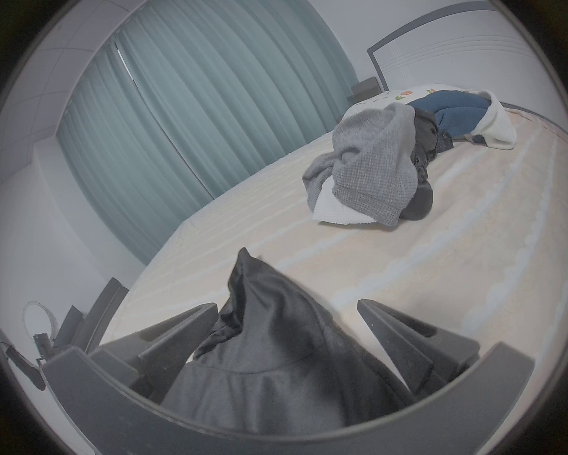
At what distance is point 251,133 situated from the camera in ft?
3.87

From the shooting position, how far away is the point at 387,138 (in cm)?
12.4

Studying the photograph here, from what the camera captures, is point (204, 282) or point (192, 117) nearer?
point (204, 282)

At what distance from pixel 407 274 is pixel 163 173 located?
6.088ft

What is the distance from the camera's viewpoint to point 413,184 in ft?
0.41

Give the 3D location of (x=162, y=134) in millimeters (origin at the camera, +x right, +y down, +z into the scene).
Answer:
(-1136, -873, 1067)

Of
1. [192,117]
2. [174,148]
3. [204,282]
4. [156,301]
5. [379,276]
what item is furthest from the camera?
[174,148]

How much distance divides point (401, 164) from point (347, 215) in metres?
0.08

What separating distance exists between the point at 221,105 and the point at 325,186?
1.38 m

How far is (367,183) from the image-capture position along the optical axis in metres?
0.14

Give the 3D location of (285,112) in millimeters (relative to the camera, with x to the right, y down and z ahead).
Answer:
(16, -974, 1114)

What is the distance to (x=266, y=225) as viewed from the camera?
32.2 cm

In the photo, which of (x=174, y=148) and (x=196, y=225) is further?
(x=174, y=148)

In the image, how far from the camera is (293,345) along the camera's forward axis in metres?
0.11

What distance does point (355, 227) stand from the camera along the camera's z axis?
18.8 cm

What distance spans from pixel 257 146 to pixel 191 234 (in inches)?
37.43

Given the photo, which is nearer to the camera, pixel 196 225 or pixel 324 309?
pixel 324 309

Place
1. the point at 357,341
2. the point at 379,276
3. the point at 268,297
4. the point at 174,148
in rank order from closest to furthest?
the point at 357,341 < the point at 379,276 < the point at 268,297 < the point at 174,148

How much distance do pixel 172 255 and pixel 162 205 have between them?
4.138 feet

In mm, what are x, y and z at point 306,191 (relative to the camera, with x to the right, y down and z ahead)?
(53, -84, 351)

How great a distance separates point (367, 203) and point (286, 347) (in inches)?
6.21

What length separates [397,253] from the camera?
0.13 m

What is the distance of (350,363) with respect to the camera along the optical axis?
0.245 ft
